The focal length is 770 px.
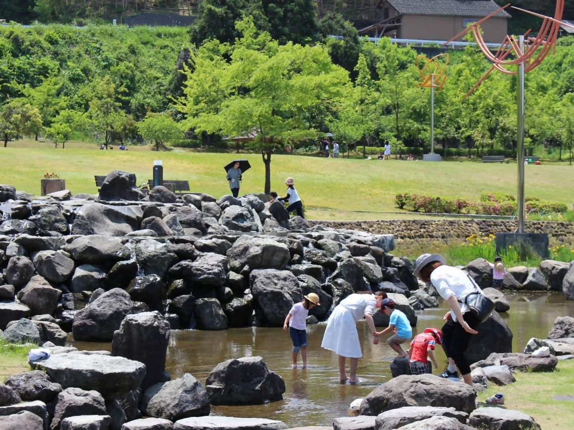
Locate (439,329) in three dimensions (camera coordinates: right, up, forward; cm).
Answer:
(331, -249, 1666)

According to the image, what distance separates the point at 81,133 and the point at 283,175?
777 inches

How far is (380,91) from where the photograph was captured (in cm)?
6173

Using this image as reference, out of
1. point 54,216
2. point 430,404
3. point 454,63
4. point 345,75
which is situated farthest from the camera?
point 454,63

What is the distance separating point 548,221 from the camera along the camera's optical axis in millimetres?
33659

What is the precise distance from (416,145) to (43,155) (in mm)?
32161

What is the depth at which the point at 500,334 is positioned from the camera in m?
11.9

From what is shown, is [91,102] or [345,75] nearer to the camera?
[345,75]

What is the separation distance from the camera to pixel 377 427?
751 cm

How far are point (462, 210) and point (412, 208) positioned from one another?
90.7 inches

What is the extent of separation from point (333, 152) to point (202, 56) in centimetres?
1200

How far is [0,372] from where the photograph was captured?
31.6 ft

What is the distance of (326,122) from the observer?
57.3 m

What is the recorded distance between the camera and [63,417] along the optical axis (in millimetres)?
8533

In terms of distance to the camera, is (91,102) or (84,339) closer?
(84,339)

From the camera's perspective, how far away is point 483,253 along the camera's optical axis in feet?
88.9

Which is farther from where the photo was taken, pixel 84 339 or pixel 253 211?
pixel 253 211

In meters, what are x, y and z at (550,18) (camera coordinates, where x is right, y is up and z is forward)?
(7.86, 5.88, 22.92)

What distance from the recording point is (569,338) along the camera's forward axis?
43.4ft

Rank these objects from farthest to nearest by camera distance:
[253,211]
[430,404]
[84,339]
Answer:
[253,211] > [84,339] > [430,404]

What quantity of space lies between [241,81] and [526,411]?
2741 cm

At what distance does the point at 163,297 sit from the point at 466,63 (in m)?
49.4

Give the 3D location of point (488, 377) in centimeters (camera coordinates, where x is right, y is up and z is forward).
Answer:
(264, -213, 1001)
